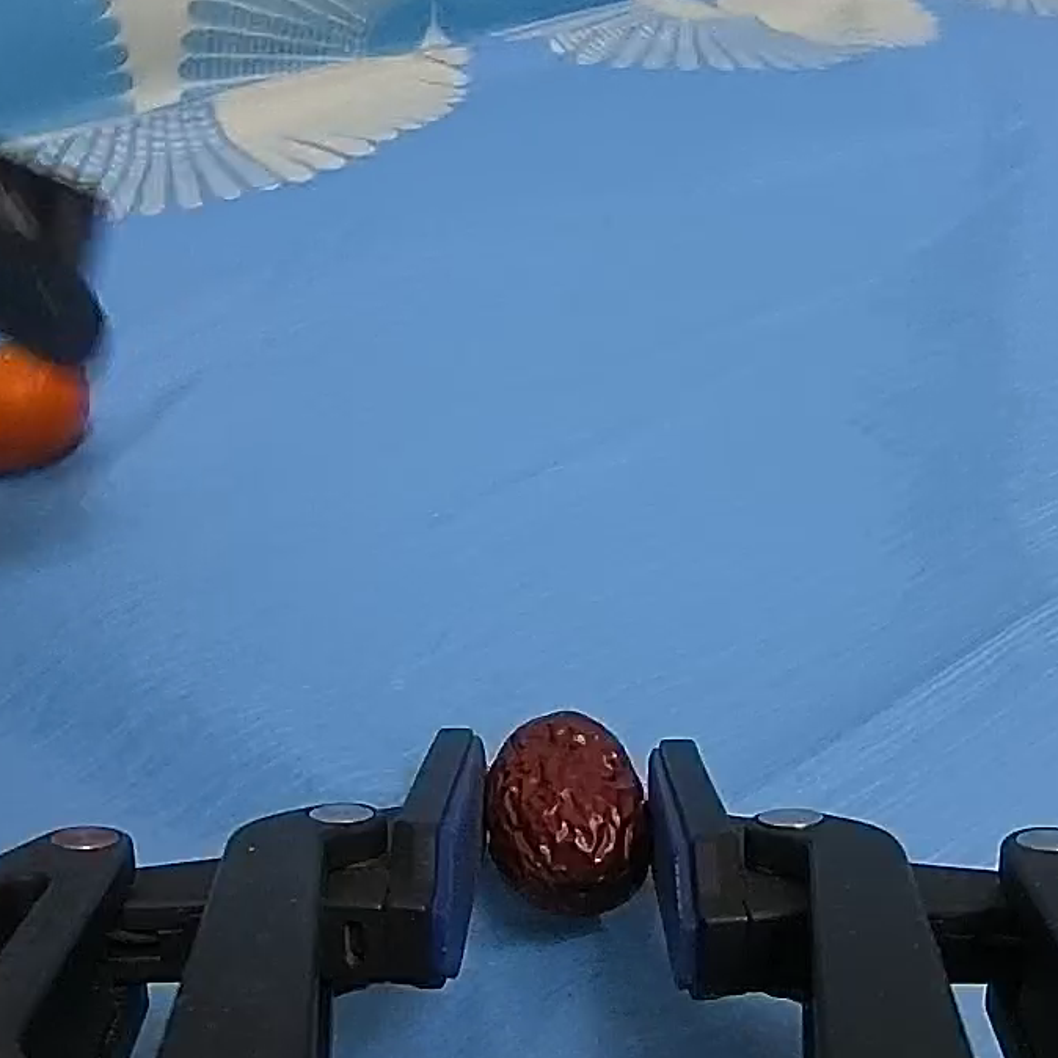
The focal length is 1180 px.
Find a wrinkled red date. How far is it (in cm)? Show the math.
Pixel: (565, 813)
Endpoints: (566, 711), (566, 914)
Apparent size = 914 - 711 = 203 px
Physical size ≈ 2.5 cm
Distance = focal length · physical size / apparent size = 1180 · 2.5 / 203 = 14.5 cm
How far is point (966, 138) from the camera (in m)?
0.45
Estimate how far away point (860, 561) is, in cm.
23.4
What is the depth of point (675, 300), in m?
0.34
